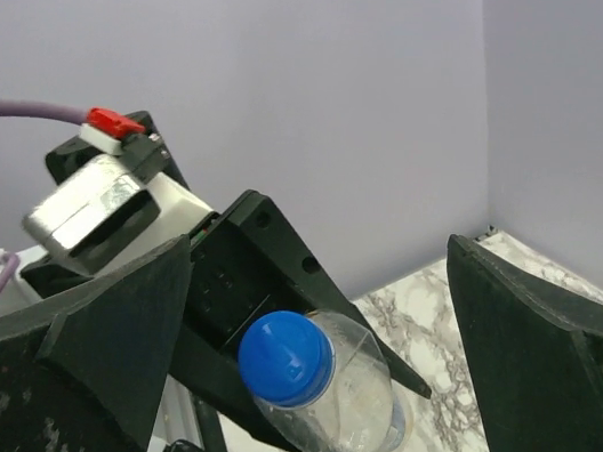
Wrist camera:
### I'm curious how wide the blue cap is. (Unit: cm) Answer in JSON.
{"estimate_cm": 3.2}

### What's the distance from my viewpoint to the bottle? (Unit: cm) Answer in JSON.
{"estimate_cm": 14.4}

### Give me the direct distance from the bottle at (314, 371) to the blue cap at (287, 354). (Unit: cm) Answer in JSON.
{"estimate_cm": 1.0}

